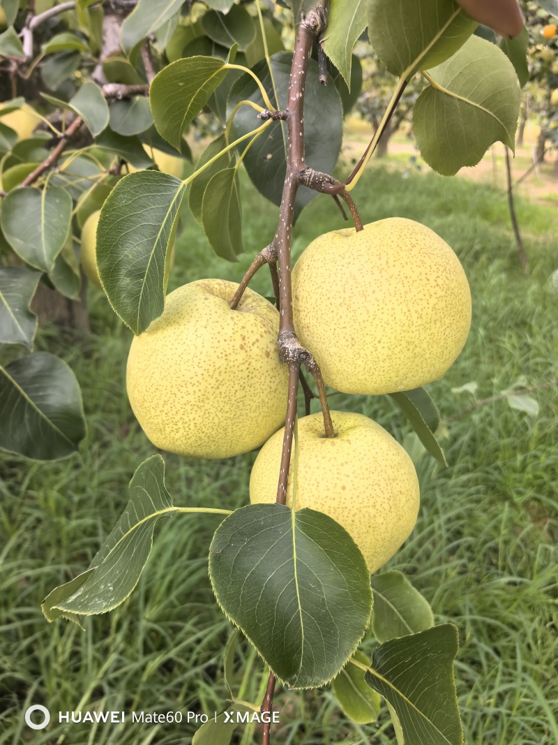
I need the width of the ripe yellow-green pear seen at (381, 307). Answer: 8.7 cm
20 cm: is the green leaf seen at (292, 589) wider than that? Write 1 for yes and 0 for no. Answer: 0
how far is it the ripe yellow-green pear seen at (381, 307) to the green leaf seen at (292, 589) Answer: 13.6 cm
